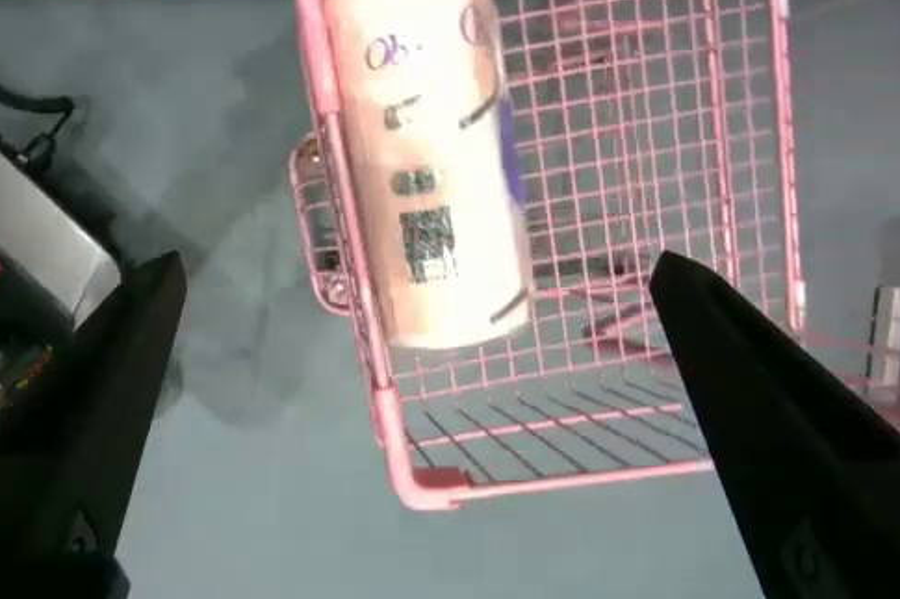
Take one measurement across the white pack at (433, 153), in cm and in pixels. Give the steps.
Actual size ≈ 8.9 cm
Endpoints: (349, 165), (502, 145)
Apparent size = √((502 − 349)² + (165 − 145)²) = 154 px
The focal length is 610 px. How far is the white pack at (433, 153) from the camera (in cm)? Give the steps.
Distance = focal length × actual size / apparent size = 610 × 8.9 / 154 = 35.3 cm
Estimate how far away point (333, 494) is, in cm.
112.3
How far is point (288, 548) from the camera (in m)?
1.13
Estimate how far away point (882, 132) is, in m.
1.19
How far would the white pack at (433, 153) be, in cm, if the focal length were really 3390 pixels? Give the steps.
Distance = focal length × actual size / apparent size = 3390 × 8.9 / 154 = 195.9 cm
